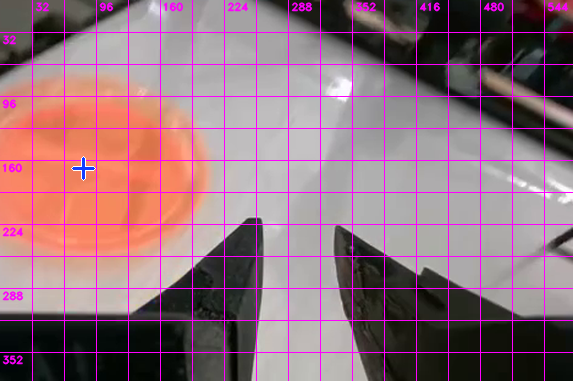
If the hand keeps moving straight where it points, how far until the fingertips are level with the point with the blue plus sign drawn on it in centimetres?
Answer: about 15.2 centimeters
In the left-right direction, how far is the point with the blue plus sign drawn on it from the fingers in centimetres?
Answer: left 12.8 centimeters
